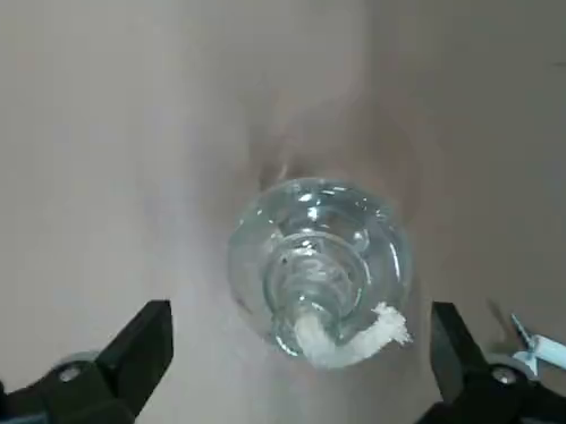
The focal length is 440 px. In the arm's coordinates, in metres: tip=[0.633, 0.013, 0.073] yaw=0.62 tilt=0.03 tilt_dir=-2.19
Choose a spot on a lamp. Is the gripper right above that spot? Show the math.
Lamp: at (320, 268)
Where the gripper would land: (308, 292)
Offset right in the image: about 0.004 m
Offset up in the image: about 0.004 m
Image right, in the arm's axes = (cos(yaw), sin(yaw)) = (cos(0.62), sin(0.62)) = (0.814, 0.581)
Image up, in the arm's axes = (-sin(yaw), cos(yaw)) = (-0.581, 0.814)
Move = offset right * image right + offset up * image up = 0.004 * (0.814, 0.581) + 0.004 * (-0.581, 0.814) = (0.001, 0.006) m
Goal = tip + move = (0.633, 0.013) + (0.001, 0.006) = (0.634, 0.019) m
Length of the move = sqrt(0.001^2 + 0.006^2) = 0.006 m
Lined up (within 0.02 m)? 0.006 < 0.02, so yes
